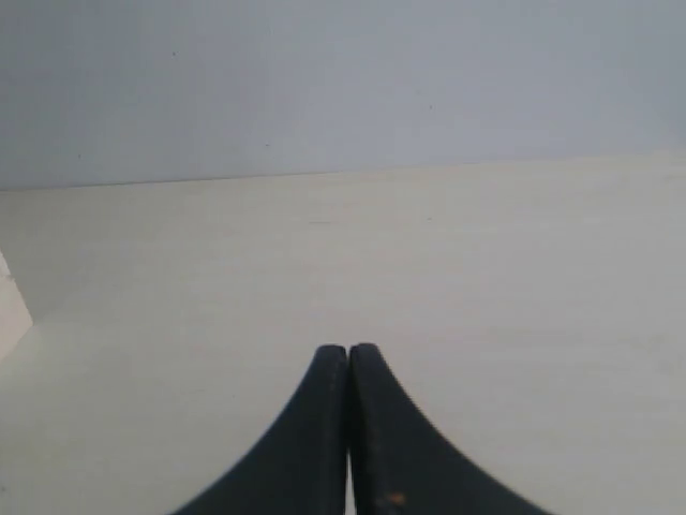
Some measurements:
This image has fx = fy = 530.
Q1. Estimate depth: point (638,386).
A1. 35.0 cm.

Q2. What's the camera's distance to point (683,246)?
A2. 49.2 cm.

Q3. Let me check the distance from point (564,142) to point (585,128).
A3. 2.9 cm.

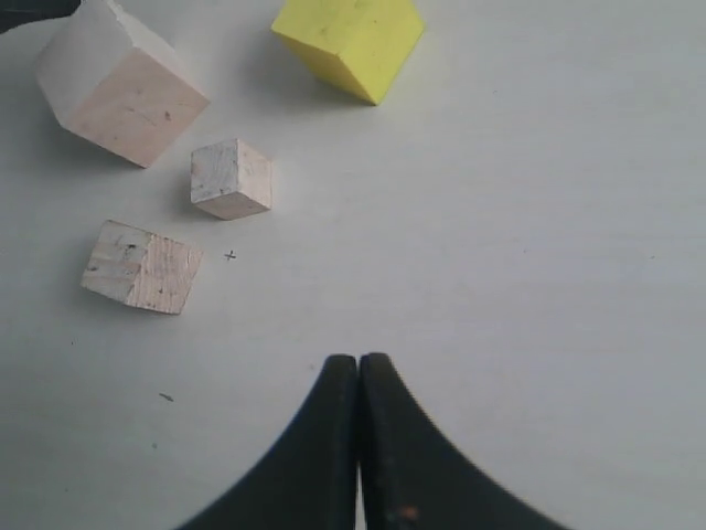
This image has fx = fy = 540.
Q4. Estimate depth: point (239,248).
A4. 38.5 cm.

Q5. What's the camera's distance to point (370,138)?
A5. 36.2 cm.

Q6. Let me check the distance from point (201,137) to point (370,138).
A6. 14.8 cm.

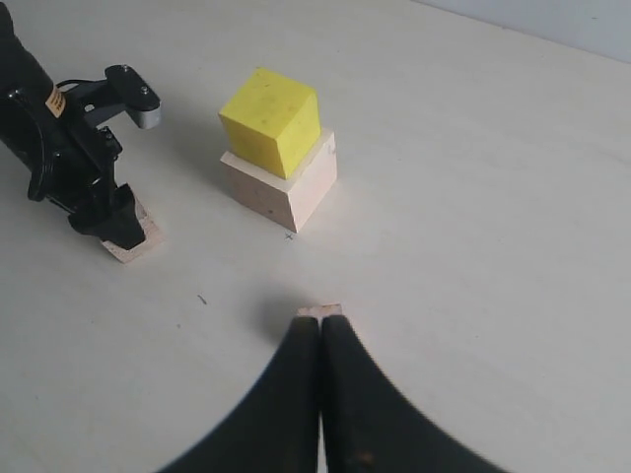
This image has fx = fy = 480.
Q7. Estimate depth: point (103,55).
A7. 65.7 cm.

Q8. What's the camera's distance to point (133,92)?
A8. 38.9 cm.

Q9. Let me check the distance from point (336,46) to point (127,146).
A9. 28.9 cm.

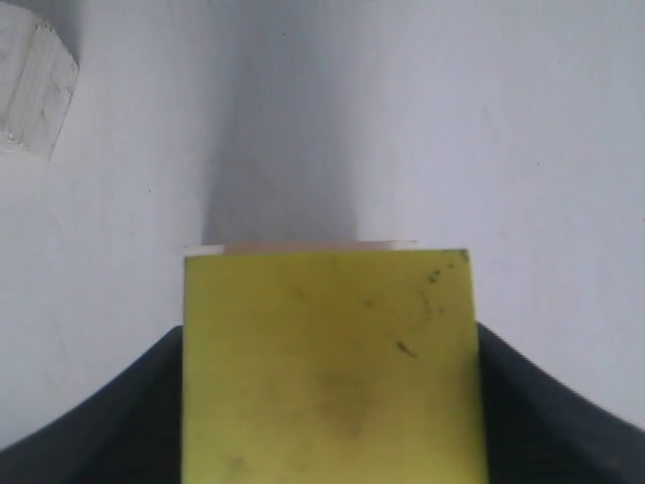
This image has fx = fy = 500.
Q10. Estimate depth: point (66,259).
A10. 22.9 cm.

Q11. What's the camera's distance to point (619,48)?
A11. 30.5 cm.

Q12. Let me check the distance from point (619,48) to point (441,347).
A12. 29.2 cm.

